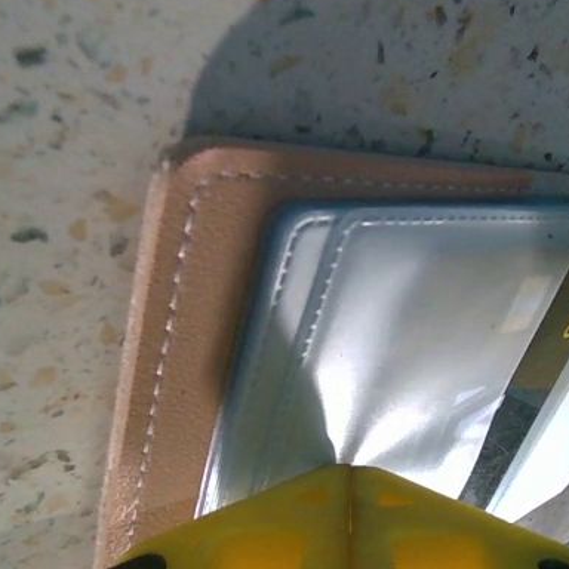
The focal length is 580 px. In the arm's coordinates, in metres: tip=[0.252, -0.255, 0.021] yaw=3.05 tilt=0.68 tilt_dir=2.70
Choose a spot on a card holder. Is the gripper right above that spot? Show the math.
Card holder: at (165, 316)
Going straight down, the gripper lands at: (310, 449)
Offset right in the image ≈ -0.019 m
Offset up in the image ≈ 0.042 m
Image right, in the arm's axes = (cos(yaw), sin(yaw)) = (cos(3.05), sin(3.05)) = (-0.996, 0.091)
Image up, in the arm's axes = (-sin(yaw), cos(yaw)) = (-0.091, -0.996)
Move = offset right * image right + offset up * image up = -0.019 * (-0.996, 0.091) + 0.042 * (-0.091, -0.996) = (0.015, -0.044) m
Goal = tip + move = (0.252, -0.255) + (0.015, -0.044) = (0.267, -0.299) m
Length of the move = sqrt(0.015^2 + (-0.044)^2) = 0.046 m
Lined up (within 0.02 m)? 0.046 >= 0.02, so no
